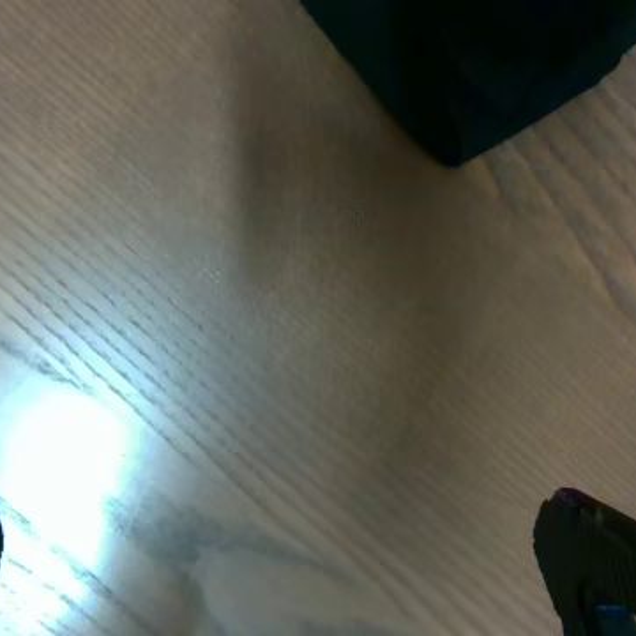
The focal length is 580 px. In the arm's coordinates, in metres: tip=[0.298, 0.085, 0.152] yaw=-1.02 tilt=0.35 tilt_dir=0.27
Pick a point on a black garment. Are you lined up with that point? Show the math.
Black garment: pixel (472, 64)
Where the gripper would land: (230, 351)
Gap right in the picture ≈ 0.097 m
Gap up in the picture ≈ 0.122 m
Picture right, in the arm's axes = (cos(yaw), sin(yaw)) = (cos(-1.02), sin(-1.02)) = (0.523, -0.852)
Picture up, in the arm's axes = (-sin(yaw), cos(yaw)) = (0.852, 0.523)
Move = gap right × picture right + gap up × picture up = 0.097 × (0.523, -0.852) + 0.122 × (0.852, 0.523) = (0.155, -0.019) m
Goal = tip + move = (0.298, 0.085) + (0.155, -0.019) = (0.453, 0.066) m
Distance to move = √(0.155² + (-0.019)²) = 0.156 m
Lined up (within 0.02 m)? 0.156 ≥ 0.02, so no
